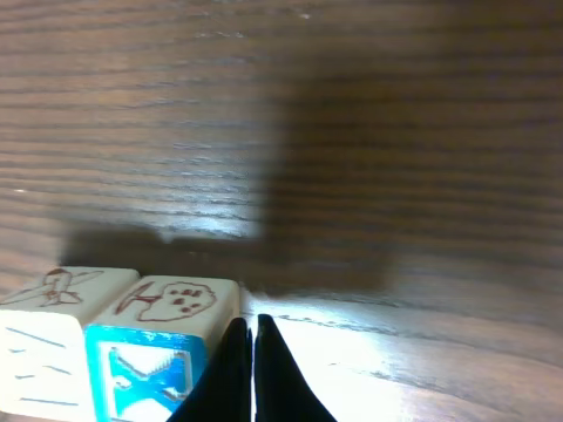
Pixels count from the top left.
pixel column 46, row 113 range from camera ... 106 mm
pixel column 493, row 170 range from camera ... 95 mm
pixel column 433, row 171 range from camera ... 96 mm
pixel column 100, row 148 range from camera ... 106 mm
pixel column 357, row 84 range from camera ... 94 mm
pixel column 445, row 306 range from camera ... 103 mm
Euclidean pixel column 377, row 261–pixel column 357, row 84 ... 45 mm
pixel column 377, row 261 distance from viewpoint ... 103 mm
